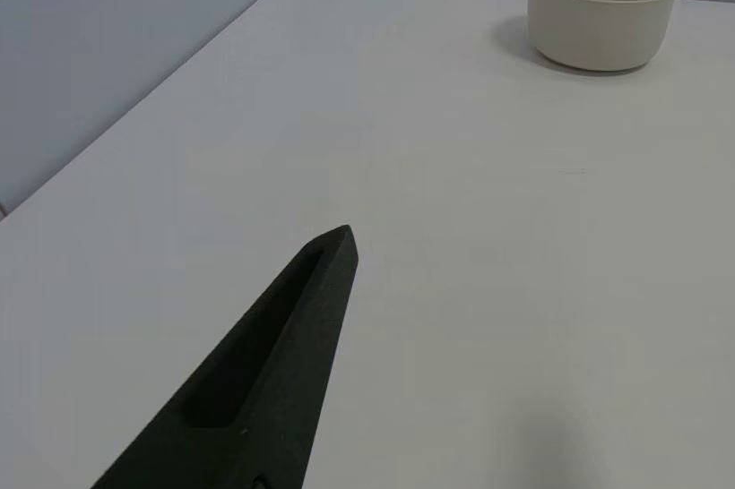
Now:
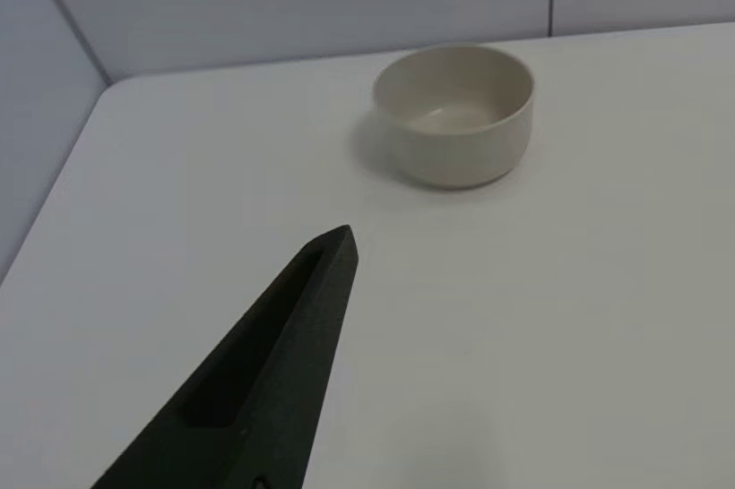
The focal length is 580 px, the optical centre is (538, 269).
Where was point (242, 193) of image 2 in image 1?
[390, 47]
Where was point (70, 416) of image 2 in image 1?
[213, 151]
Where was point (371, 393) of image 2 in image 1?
[483, 184]
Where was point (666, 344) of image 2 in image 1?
out of view
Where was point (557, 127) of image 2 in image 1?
[686, 53]
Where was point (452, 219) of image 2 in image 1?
[577, 92]
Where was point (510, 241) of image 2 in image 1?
[630, 113]
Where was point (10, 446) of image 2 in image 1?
[161, 159]
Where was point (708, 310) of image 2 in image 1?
out of view
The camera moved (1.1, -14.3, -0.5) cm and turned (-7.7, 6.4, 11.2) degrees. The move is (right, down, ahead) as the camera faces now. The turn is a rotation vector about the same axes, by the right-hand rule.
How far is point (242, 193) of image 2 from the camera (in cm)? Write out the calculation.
Match in image 1: (390, 47)
Lens distortion: small
Without the rotation = (390, 47) rotated by (7.7, -6.4, -11.2) degrees = (254, -15)
Disparity in y = -15 - 193 = -208 px
Pixels from centre = -15 - 269 = -284 px
Depth = (focal length × move down - pixels from centre × move ahead) / disparity = (580 × (-14.3) - (-284) × (-0.5)) / (-208) = (-8294 - 142) / (-208) = -8436 / (-208) = 40.6 cm
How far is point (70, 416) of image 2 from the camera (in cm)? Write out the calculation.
Match in image 1: (213, 151)
Lens distortion: small
Without the rotation = (213, 151) rotated by (7.7, -6.4, -11.2) degrees = (83, 136)
Disparity in y = 136 - 416 = -280 px
Pixels from centre = 136 - 269 = -133 px
Depth = (focal length × move down - pixels from centre × move ahead) / disparity = (580 × (-14.3) - (-133) × (-0.5)) / (-280) = (-8294 - 66.5) / (-280) = -8360.5 / (-280) = 29.9 cm
